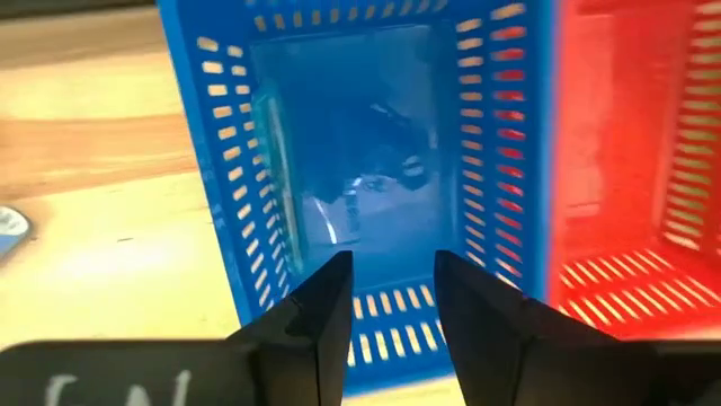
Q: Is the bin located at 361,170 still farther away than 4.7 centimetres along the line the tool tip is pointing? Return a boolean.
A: true
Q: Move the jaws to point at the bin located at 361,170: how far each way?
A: 1.2 centimetres to the left, 1.2 centimetres up
